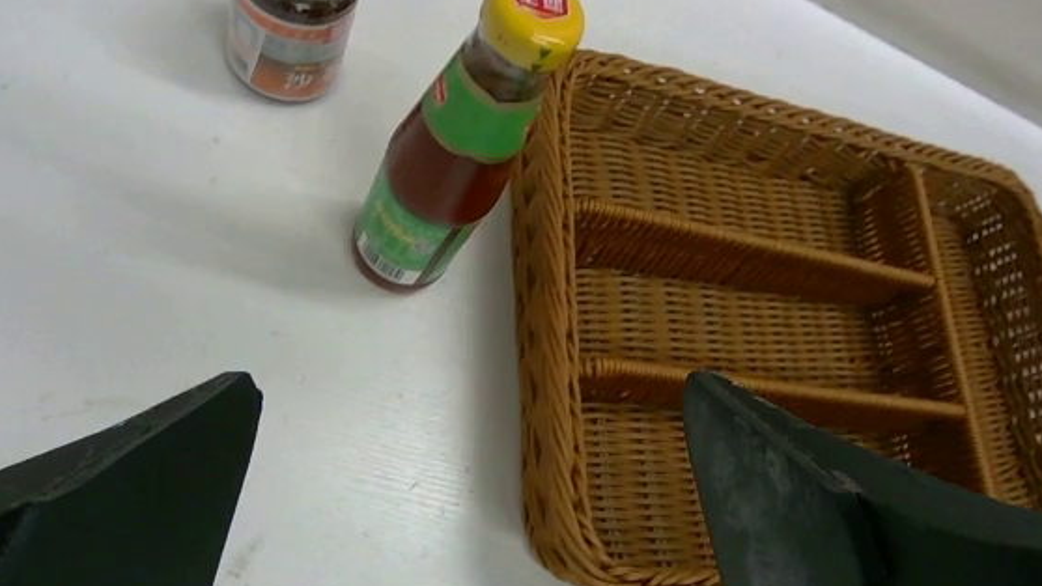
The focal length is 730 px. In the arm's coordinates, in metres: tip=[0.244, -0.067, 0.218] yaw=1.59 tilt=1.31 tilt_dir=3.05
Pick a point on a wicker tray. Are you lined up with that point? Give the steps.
Wicker tray: pixel (859, 271)
Going straight down, the gripper lands at: (310, 517)
Error right in the image: about 0.298 m
Error up in the image: about 0.145 m
Image right, in the arm's axes = (cos(yaw), sin(yaw)) = (cos(1.59), sin(1.59)) = (-0.019, 1.000)
Image up, in the arm's axes = (-sin(yaw), cos(yaw)) = (-1.000, -0.019)
Move = error right * image right + error up * image up = 0.298 * (-0.019, 1.000) + 0.145 * (-1.000, -0.019) = (-0.151, 0.295) m
Target = tip + move = (0.244, -0.067) + (-0.151, 0.295) = (0.093, 0.228) m
Distance to move = sqrt((-0.151)^2 + 0.295^2) = 0.331 m
Lined up (within 0.02 m)? 0.331 >= 0.02, so no
